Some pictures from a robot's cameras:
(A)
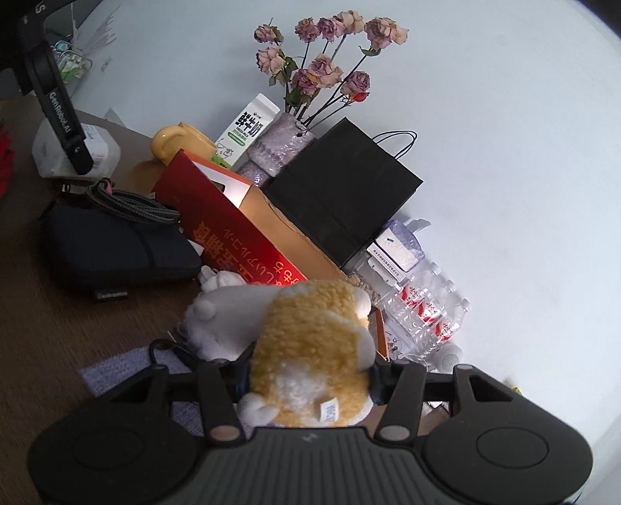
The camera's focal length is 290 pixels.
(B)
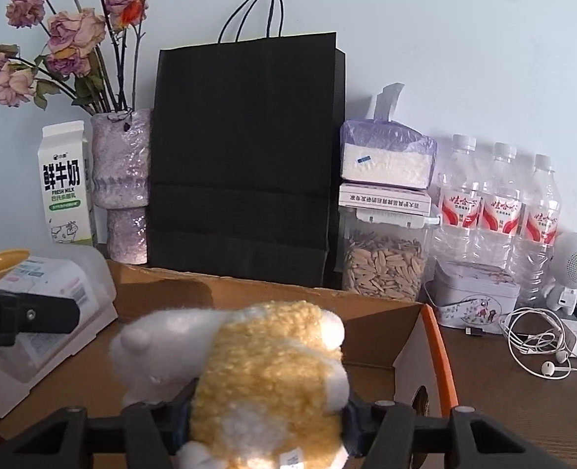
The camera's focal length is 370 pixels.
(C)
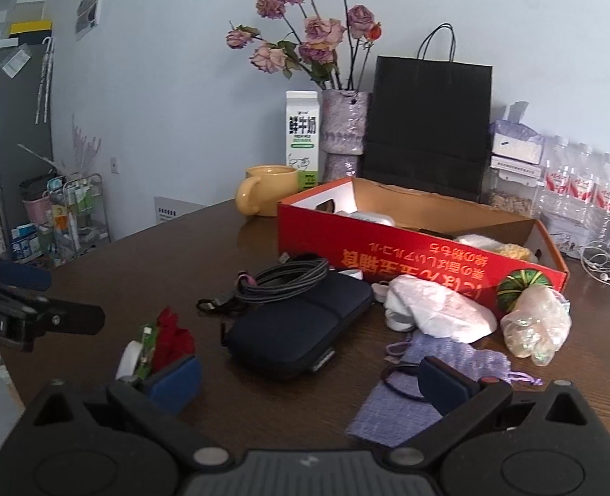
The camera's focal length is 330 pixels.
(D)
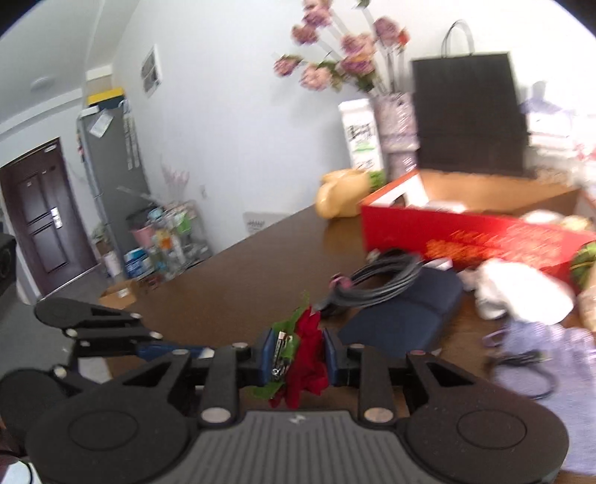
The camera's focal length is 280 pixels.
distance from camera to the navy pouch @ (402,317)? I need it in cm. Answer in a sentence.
The camera is 19.5cm from the navy pouch @ (402,317).

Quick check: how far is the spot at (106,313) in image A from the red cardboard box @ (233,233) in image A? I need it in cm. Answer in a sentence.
My estimate is 15.8cm.

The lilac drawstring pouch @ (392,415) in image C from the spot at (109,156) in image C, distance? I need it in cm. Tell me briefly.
approx 180.0cm

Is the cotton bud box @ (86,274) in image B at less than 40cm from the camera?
Yes

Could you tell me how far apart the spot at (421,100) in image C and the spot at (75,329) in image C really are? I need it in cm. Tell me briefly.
About 67.4cm apart.

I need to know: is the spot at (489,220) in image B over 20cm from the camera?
Yes

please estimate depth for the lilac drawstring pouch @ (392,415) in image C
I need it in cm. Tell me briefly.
About 16.5cm.

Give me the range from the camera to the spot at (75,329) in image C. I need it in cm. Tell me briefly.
Approximately 15.5cm.

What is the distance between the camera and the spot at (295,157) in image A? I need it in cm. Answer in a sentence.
The spot at (295,157) in image A sits about 64.9cm away.

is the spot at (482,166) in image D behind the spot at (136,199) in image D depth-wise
No

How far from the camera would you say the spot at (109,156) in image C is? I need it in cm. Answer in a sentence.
I'd say 148.8cm.

